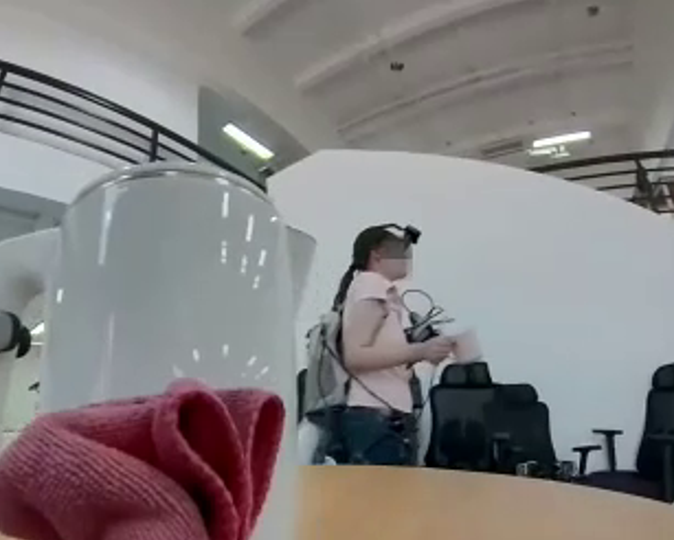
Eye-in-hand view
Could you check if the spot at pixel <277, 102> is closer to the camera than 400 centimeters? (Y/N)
N
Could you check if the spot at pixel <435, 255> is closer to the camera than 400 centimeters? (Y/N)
Y
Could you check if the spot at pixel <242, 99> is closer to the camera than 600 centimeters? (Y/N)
Y
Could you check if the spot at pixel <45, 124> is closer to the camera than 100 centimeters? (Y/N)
N
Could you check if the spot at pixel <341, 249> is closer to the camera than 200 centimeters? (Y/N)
N
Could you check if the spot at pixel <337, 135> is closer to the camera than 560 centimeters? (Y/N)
N
